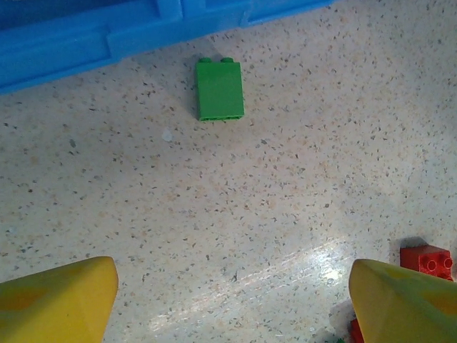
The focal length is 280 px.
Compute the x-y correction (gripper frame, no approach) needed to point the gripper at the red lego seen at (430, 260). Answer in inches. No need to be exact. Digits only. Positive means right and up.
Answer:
[6, -4]
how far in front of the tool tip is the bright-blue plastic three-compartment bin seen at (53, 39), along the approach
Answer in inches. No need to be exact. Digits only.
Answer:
3
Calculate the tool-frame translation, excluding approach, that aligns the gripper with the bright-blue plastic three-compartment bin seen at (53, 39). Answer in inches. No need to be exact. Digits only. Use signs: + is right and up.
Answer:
[-3, 3]
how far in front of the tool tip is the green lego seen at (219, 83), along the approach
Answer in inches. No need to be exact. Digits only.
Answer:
5
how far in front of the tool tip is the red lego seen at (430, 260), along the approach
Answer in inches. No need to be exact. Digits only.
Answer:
4
